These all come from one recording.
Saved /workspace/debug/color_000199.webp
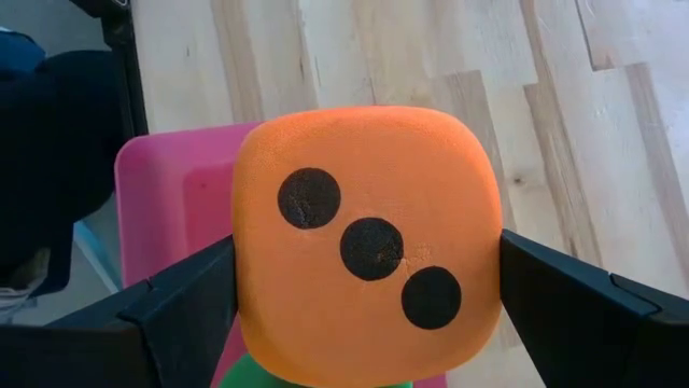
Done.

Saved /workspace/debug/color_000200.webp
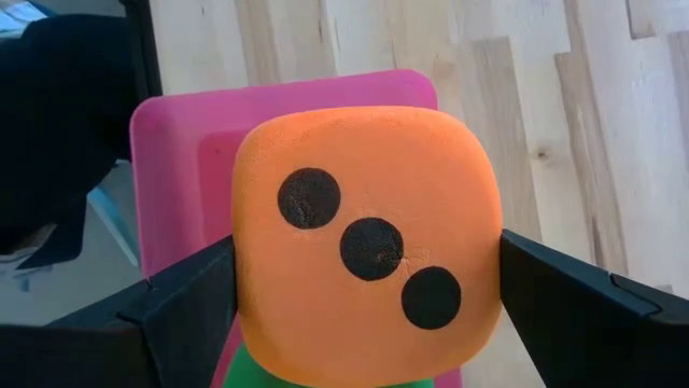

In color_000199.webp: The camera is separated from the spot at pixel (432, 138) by 95 mm.
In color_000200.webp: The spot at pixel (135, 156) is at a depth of 214 mm.
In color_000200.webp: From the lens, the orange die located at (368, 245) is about 91 mm away.
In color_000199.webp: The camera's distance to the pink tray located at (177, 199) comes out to 271 mm.
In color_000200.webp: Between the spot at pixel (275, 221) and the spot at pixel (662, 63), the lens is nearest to the spot at pixel (275, 221).
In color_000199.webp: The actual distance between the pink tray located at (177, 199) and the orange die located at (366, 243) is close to 222 mm.
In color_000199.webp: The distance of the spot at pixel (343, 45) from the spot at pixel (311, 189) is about 226 mm.
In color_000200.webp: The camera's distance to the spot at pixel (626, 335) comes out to 62 mm.
